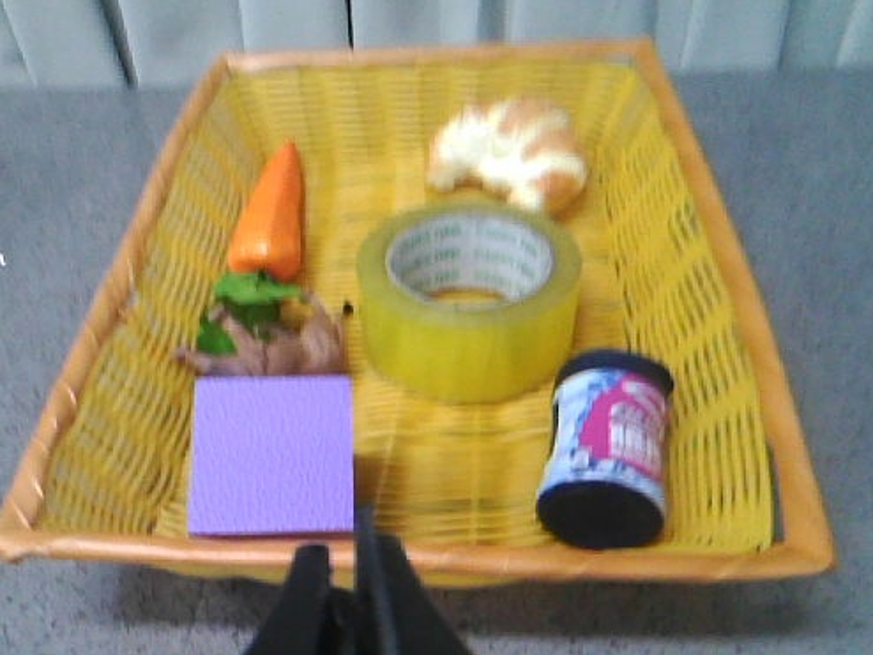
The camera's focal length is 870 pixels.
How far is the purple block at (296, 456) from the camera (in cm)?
31.7
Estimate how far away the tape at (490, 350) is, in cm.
40.5
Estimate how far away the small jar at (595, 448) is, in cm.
33.2
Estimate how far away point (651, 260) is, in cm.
45.0
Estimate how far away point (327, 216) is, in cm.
54.8
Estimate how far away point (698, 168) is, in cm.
44.3
